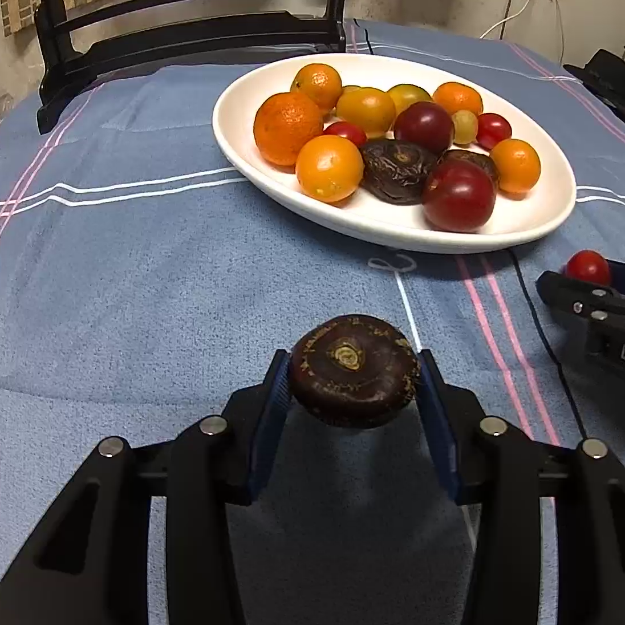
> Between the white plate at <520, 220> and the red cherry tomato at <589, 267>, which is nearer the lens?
red cherry tomato
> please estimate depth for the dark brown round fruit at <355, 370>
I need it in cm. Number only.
10.6
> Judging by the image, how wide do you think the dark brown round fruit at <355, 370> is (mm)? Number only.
39
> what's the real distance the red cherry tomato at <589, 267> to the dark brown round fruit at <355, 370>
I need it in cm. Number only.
15.1
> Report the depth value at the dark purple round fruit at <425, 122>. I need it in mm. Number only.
201
